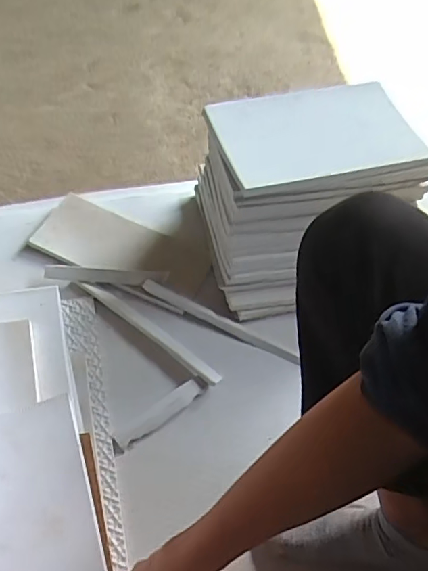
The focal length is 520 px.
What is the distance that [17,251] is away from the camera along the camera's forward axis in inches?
30.97

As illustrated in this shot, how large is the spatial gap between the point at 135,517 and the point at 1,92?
37.31 inches

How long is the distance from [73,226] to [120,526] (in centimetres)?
43.6

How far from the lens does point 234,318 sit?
2.414ft

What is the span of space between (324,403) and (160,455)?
12.80 inches

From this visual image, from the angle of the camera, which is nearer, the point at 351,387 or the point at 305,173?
the point at 351,387

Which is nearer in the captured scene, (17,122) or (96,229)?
(96,229)

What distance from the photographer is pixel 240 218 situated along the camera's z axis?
0.671 metres

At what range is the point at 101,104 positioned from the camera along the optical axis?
45.12 inches

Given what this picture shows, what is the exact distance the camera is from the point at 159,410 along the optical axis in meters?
0.650

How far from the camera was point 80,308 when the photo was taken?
0.724 m

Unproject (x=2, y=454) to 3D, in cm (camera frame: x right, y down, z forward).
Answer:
(-21.8, 17.4, 52.7)

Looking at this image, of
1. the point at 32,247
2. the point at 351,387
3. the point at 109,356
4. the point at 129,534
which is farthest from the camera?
the point at 32,247

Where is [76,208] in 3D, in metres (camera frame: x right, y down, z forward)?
(-0.216, -0.120, 0.818)

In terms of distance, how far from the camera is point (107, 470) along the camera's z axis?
598mm

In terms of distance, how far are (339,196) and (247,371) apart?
25.5 centimetres

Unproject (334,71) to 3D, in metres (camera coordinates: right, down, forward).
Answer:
(0.330, -0.586, 1.455)

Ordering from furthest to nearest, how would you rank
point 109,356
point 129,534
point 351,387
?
point 109,356, point 129,534, point 351,387

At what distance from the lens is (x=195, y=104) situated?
1191 mm

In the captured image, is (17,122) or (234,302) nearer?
(234,302)

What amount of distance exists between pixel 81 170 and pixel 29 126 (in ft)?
0.593

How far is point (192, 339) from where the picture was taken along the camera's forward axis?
707 mm

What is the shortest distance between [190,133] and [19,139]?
13.75 inches
